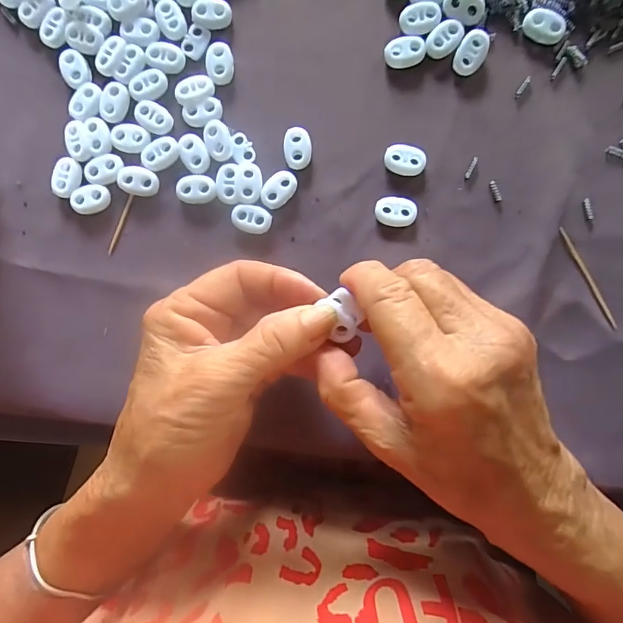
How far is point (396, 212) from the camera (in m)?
0.233
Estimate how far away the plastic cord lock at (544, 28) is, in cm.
23.1
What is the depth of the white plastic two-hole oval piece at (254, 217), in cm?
24.1
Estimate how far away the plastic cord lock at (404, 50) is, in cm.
23.6
